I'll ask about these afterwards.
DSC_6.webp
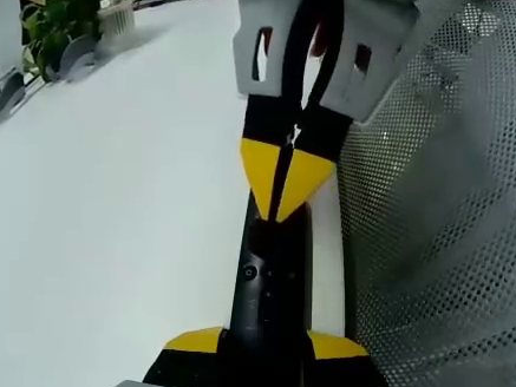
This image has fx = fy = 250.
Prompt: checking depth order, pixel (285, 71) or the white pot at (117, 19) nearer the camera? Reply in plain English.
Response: Looking at pixel (285, 71) and the white pot at (117, 19), what sits nearer the lens is pixel (285, 71).

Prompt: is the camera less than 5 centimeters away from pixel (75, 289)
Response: no

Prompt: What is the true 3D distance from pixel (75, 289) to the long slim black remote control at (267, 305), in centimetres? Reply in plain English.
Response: The real-world distance between pixel (75, 289) and the long slim black remote control at (267, 305) is approximately 13.6 centimeters.

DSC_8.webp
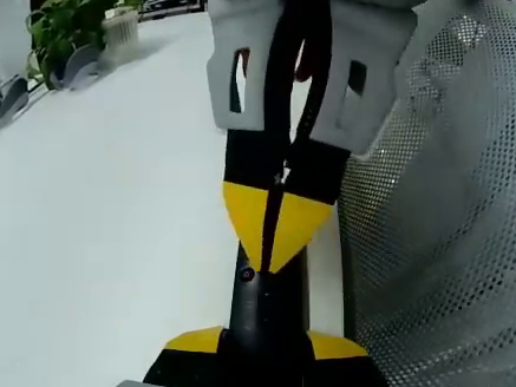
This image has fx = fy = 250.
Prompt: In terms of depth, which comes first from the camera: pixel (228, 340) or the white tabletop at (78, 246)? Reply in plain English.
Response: Of pixel (228, 340) and the white tabletop at (78, 246), the lower depth value goes to pixel (228, 340).

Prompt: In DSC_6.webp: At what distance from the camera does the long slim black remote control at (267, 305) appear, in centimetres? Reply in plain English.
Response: The range from the camera to the long slim black remote control at (267, 305) is 12.2 centimeters.

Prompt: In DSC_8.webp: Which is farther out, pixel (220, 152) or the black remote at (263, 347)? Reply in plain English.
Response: In terms of distance to the camera, between pixel (220, 152) and the black remote at (263, 347) the larger belongs to pixel (220, 152).

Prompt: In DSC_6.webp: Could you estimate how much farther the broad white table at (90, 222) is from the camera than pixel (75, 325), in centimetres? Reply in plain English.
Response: From the viewpoint, the broad white table at (90, 222) is farther than pixel (75, 325) by approximately 5.1 centimeters.

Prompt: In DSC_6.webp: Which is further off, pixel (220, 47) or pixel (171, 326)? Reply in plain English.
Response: Between pixel (220, 47) and pixel (171, 326), the one lying at greater depth is pixel (220, 47).

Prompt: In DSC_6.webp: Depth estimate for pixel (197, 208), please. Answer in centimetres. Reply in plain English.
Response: The distance between the lens and pixel (197, 208) is 17.4 centimeters.

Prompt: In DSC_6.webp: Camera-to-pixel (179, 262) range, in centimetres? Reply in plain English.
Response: The picture puts pixel (179, 262) at a depth of 14.8 centimeters.

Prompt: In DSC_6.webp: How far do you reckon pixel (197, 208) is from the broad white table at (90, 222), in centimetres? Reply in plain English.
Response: The distance separating pixel (197, 208) and the broad white table at (90, 222) is roughly 9.3 centimeters.

